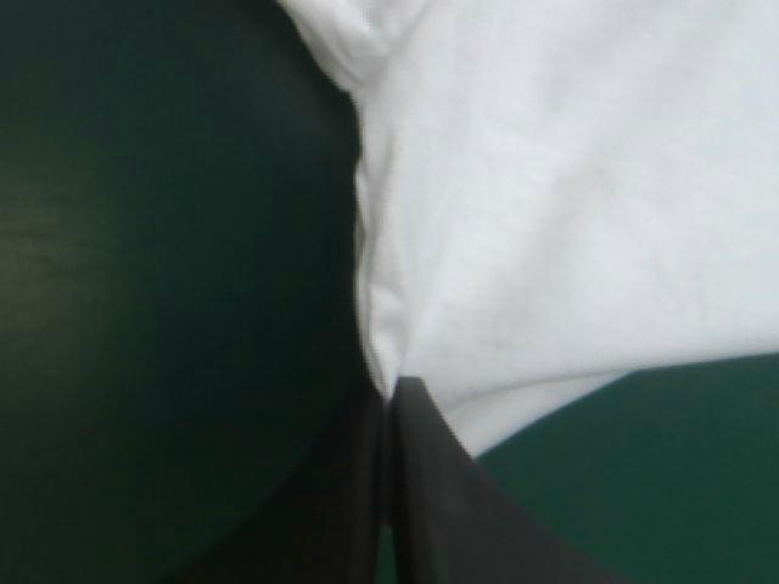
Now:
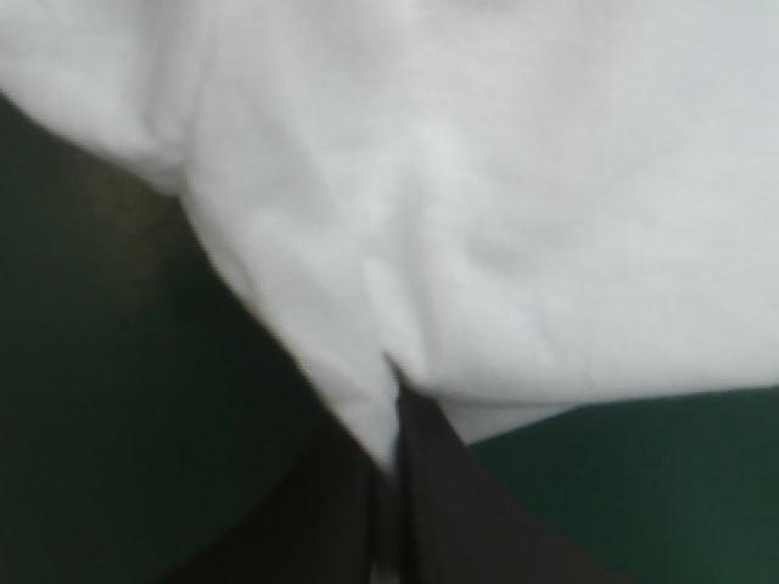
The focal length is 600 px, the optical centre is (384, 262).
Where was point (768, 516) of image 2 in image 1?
[718, 515]
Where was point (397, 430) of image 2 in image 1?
on the gripper
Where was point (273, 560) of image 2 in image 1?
on the gripper
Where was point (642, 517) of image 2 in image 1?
[630, 515]
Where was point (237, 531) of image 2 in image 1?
on the gripper
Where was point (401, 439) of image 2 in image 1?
on the gripper
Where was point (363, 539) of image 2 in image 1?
on the gripper
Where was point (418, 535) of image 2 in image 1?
on the gripper
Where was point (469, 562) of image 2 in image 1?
on the gripper
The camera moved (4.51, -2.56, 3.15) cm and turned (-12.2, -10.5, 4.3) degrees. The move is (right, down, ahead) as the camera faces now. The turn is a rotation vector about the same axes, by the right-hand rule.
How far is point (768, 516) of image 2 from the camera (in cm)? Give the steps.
Same point in image 1: (718, 515)
Lens distortion: small
With the camera's turn undone = (718, 515) rotated by (12.2, 10.5, -4.3) degrees = (867, 366)
Shift in y = 366 - 516 = -150 px
Pixels from centre = 366 - 262 = 104 px
Depth = (focal length × move down - pixels from centre × move ahead) / shift = (600 × (-2.56) - 104 × 3.15) / (-150) = (-1536 - 327.6) / (-150) = -1863.6 / (-150) = 12.4 cm
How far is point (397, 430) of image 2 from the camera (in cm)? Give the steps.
Same point in image 1: it moves with the camera, so can't triangulate
Depth ≈ 9.8 cm
